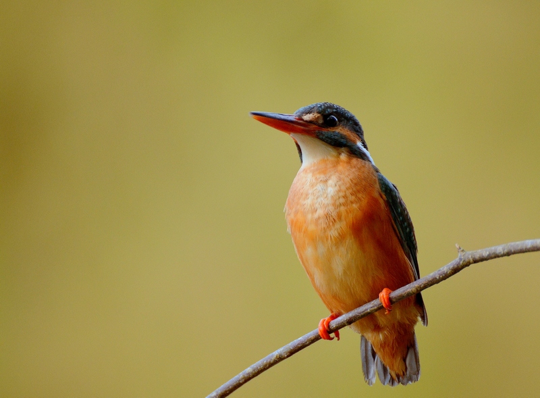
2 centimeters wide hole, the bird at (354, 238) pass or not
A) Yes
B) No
B
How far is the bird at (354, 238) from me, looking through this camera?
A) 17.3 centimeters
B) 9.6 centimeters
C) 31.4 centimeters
C
